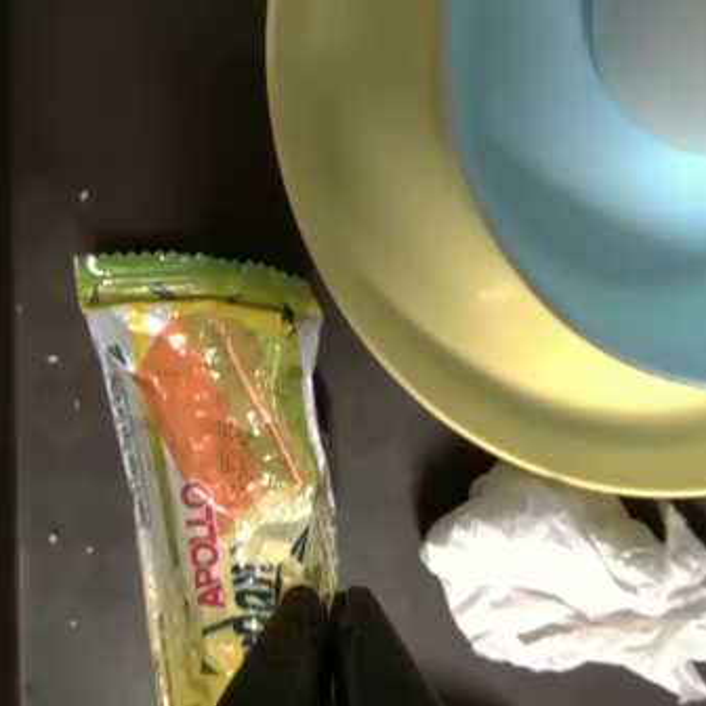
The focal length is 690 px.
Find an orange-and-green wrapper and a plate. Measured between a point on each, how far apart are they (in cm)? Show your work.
Orange-and-green wrapper: at (223, 450), depth ~ 15.7 cm
Plate: at (381, 272), depth ~ 15.3 cm
Offset across the image ~ 5.4 cm
Depth offset = 15.7 - 15.3 = 0.4 cm
Distance = sqrt(offset across the image**2 + depth offset**2) = sqrt(5.4**2 + 0.4**2) = 5.4 cm
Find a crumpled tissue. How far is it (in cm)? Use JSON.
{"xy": [591, 589], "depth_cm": 15.6}
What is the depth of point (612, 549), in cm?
14.6
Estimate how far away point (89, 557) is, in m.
0.17
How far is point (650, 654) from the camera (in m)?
0.16
